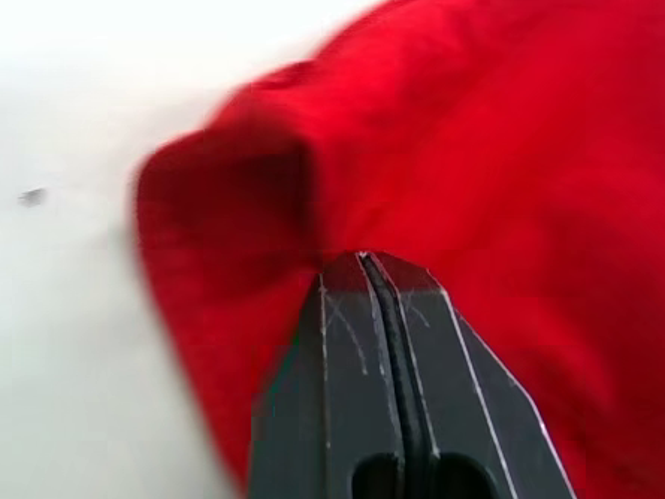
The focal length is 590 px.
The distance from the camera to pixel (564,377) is 0.083 m.
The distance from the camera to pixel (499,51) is 0.126 m.
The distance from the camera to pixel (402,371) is 0.066 m.
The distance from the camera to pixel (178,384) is 0.093 m.
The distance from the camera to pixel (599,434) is 0.081 m.
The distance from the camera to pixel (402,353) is 0.068 m.
